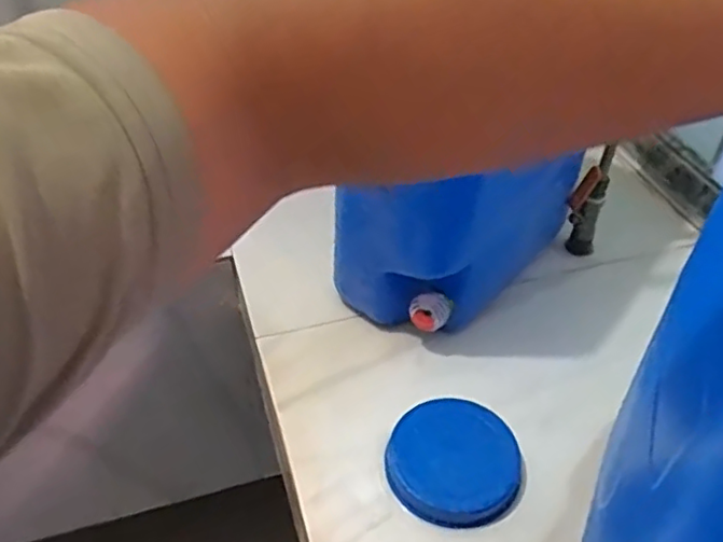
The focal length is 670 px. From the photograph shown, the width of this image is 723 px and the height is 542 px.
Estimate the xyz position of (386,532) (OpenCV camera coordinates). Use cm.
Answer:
(2.2, 22.9, 58.7)

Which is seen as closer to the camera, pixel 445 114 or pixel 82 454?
pixel 445 114

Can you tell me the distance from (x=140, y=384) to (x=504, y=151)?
2.785 feet

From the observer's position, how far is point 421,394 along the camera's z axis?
2.206 feet

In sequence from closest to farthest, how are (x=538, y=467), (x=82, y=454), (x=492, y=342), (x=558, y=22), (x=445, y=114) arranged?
1. (x=558, y=22)
2. (x=445, y=114)
3. (x=538, y=467)
4. (x=492, y=342)
5. (x=82, y=454)

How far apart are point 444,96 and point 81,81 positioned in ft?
0.35

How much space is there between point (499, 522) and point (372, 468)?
0.12 metres

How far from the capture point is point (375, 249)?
666 millimetres

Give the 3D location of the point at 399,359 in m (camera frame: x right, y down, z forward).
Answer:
(0.040, 0.094, 0.717)

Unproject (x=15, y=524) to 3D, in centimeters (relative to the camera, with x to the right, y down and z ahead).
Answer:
(-53.3, 39.1, 104.6)

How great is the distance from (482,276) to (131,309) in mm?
543

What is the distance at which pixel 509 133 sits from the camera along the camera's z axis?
0.23 m

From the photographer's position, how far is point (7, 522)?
40.87 inches

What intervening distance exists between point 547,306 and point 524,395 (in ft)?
0.48

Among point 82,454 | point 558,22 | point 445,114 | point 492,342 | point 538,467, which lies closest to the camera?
point 558,22

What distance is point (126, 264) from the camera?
19.9 centimetres

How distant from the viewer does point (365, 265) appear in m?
0.70

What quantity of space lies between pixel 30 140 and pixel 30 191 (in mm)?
13

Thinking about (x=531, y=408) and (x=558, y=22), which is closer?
(x=558, y=22)

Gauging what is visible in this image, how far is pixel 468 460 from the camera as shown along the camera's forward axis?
0.61 m

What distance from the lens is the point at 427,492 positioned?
0.60 m

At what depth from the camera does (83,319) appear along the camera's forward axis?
196 millimetres
